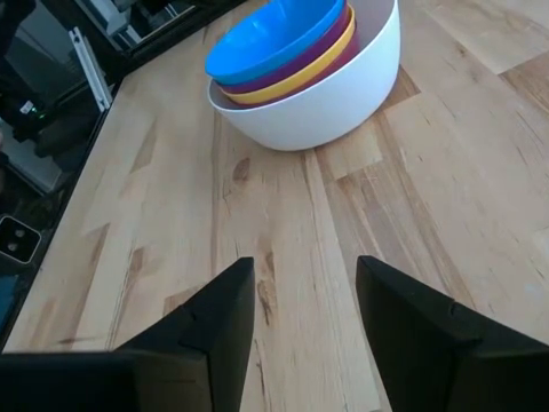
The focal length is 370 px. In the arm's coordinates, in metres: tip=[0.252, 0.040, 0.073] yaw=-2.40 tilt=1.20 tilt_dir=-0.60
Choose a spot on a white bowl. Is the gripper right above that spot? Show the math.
White bowl: at (308, 119)
Spot straight below the gripper: (395, 375)
Gap right in the picture ≈ -0.010 m
Gap up in the picture ≈ 0.149 m
Picture right, in the arm's axes = (cos(yaw), sin(yaw)) = (cos(-2.40), sin(-2.40)) = (-0.737, -0.675)
Picture up, in the arm's axes = (-sin(yaw), cos(yaw)) = (0.675, -0.737)
Move = gap right × picture right + gap up × picture up = -0.010 × (-0.737, -0.675) + 0.149 × (0.675, -0.737) = (0.108, -0.103) m
Target = tip + move = (0.252, 0.040) + (0.108, -0.103) = (0.360, -0.063) m
Distance to move = √(0.108² + (-0.103)²) = 0.149 m
Lined up (within 0.02 m)? 0.149 ≥ 0.02, so no
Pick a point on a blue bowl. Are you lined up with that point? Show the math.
Blue bowl: at (287, 24)
Spot straight below the gripper: (395, 375)
Gap right in the picture ≈ -0.010 m
Gap up in the picture ≈ 0.271 m
Picture right, in the arm's axes = (cos(yaw), sin(yaw)) = (cos(-2.40), sin(-2.40)) = (-0.737, -0.675)
Picture up, in the arm's axes = (-sin(yaw), cos(yaw)) = (0.675, -0.737)
Move = gap right × picture right + gap up × picture up = -0.010 × (-0.737, -0.675) + 0.271 × (0.675, -0.737) = (0.190, -0.193) m
Target = tip + move = (0.252, 0.040) + (0.190, -0.193) = (0.442, -0.153) m
Distance to move = √(0.190² + (-0.193)²) = 0.271 m
Lined up (within 0.02 m)? 0.271 ≥ 0.02, so no
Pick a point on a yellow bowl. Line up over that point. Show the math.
Yellow bowl: at (254, 97)
Spot straight below the gripper: (395, 375)
Gap right in the picture ≈ -0.040 m
Gap up in the picture ≈ 0.172 m
Picture right, in the arm's axes = (cos(yaw), sin(yaw)) = (cos(-2.40), sin(-2.40)) = (-0.737, -0.675)
Picture up, in the arm's axes = (-sin(yaw), cos(yaw)) = (0.675, -0.737)
Move = gap right × picture right + gap up × picture up = -0.040 × (-0.737, -0.675) + 0.172 × (0.675, -0.737) = (0.146, -0.100) m
Target = tip + move = (0.252, 0.040) + (0.146, -0.100) = (0.398, -0.060) m
Distance to move = √(0.146² + (-0.100)²) = 0.177 m
Lined up before moving (within 0.02 m)? 0.177 ≥ 0.02, so no
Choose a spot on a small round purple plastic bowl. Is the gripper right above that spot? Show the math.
Small round purple plastic bowl: at (333, 33)
Spot straight below the gripper: (395, 375)
Gap right in the picture ≈ 0.025 m (as if seen from straight overhead; perspective puts the point's pixel left of the landing spot)
Gap up in the picture ≈ 0.182 m
Picture right, in the arm's axes = (cos(yaw), sin(yaw)) = (cos(-2.40), sin(-2.40)) = (-0.737, -0.675)
Picture up, in the arm's axes = (-sin(yaw), cos(yaw)) = (0.675, -0.737)
Move = gap right × picture right + gap up × picture up = 0.025 × (-0.737, -0.675) + 0.182 × (0.675, -0.737) = (0.104, -0.151) m
Target = tip + move = (0.252, 0.040) + (0.104, -0.151) = (0.356, -0.111) m
Distance to move = √(0.104² + (-0.151)²) = 0.183 m
Lined up (within 0.02 m)? 0.183 ≥ 0.02, so no
